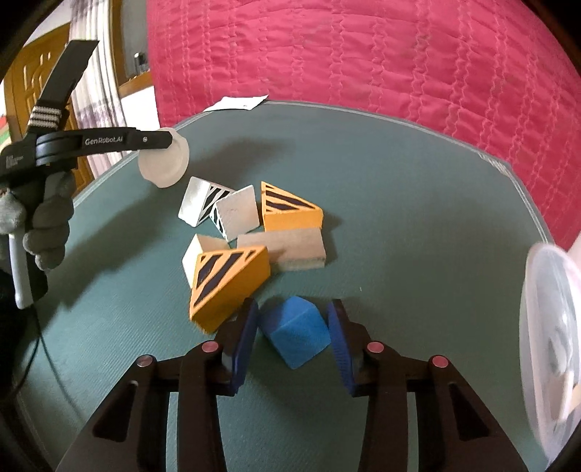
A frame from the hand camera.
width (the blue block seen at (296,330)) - 3 centimetres
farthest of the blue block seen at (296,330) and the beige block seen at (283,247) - The beige block
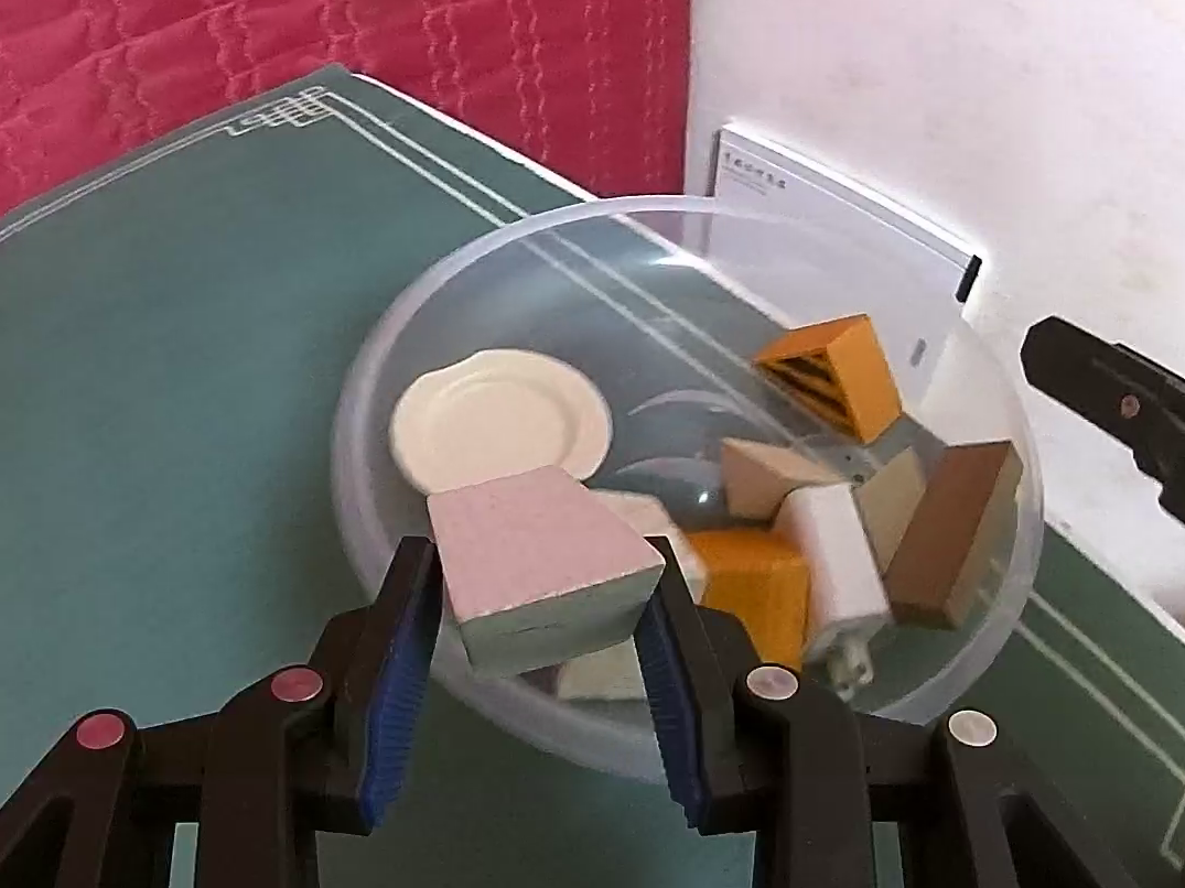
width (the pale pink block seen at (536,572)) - 3 centimetres
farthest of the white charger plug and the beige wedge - The beige wedge
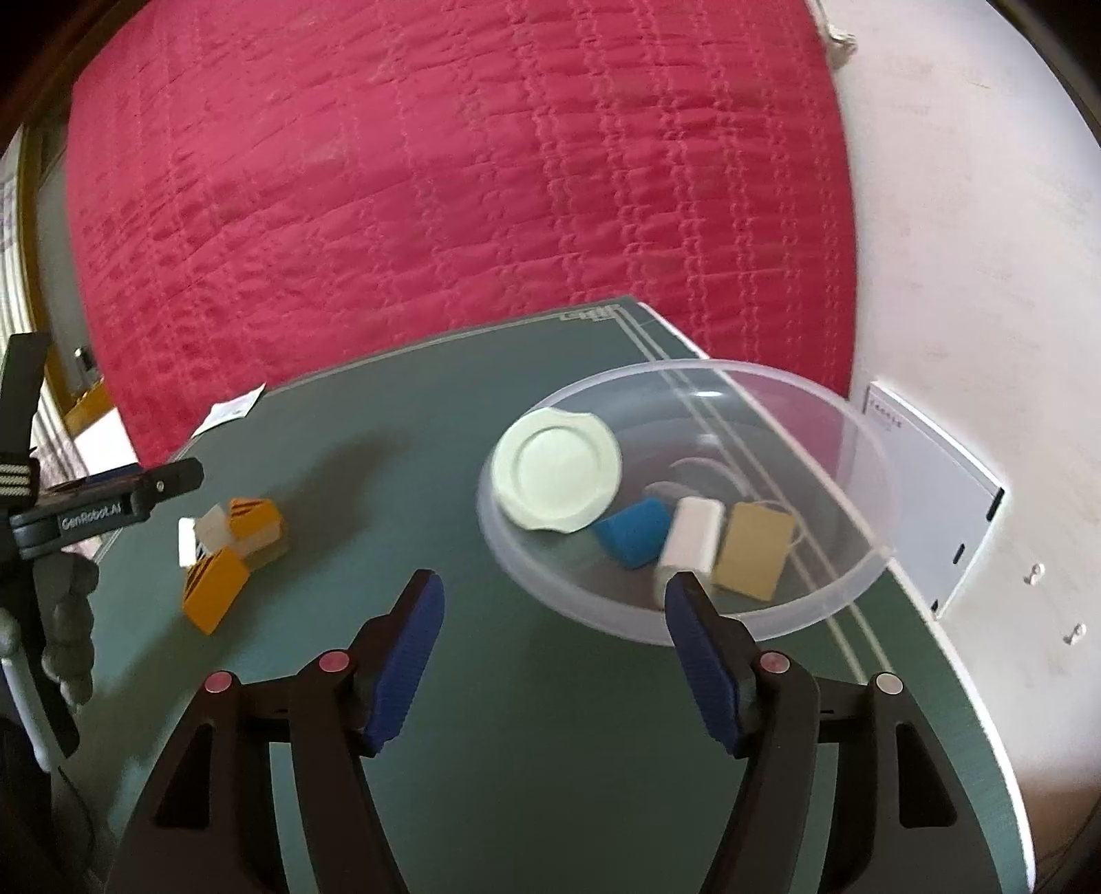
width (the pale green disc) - 7 centimetres
